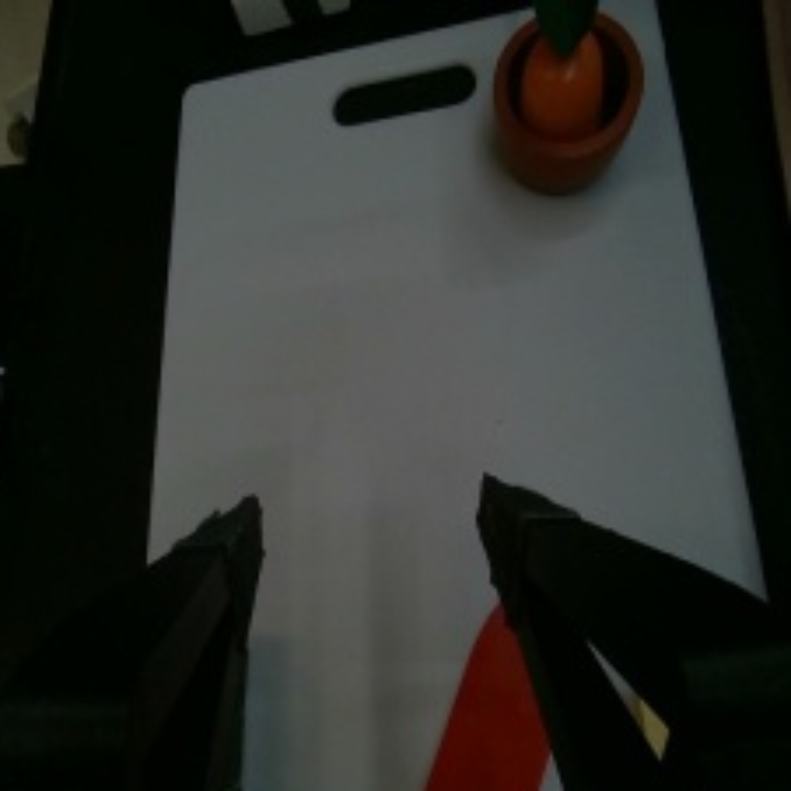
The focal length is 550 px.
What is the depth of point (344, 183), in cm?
32.7
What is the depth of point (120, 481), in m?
0.31
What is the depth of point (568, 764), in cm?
10.5
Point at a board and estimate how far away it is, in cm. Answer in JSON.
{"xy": [421, 355], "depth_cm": 28.8}
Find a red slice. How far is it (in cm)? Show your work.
Pixel: (488, 782)
Edges: (441, 742), (545, 772)
Size in the image = sqrt((545 - 441)**2 + (772 - 742)**2) = 108 px
Actual size ~ 4.3 cm
Depth = focal length * actual size / size in the image = 550 * 4.3 / 108 = 21.9 cm
